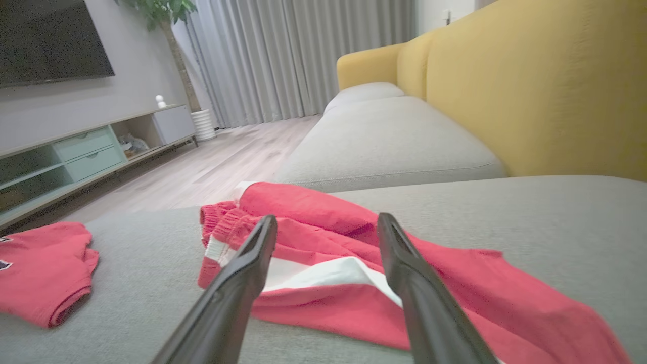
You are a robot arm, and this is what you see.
deeper of the yellow backrest near (530, 86) and the point at (118, 160): The point at (118, 160)
the yellow backrest near (530, 86) to the point at (96, 314) dist: 0.76m
the point at (158, 173) camera range: 2.19m
more distant of the point at (294, 44) / the point at (172, 309): The point at (294, 44)
the point at (366, 334) / the point at (158, 173) distance: 2.54m
estimated depth of the point at (279, 14): 3.08m
the point at (366, 334) distance to camera: 0.18m
the point at (96, 314) z distance from camera: 0.25m
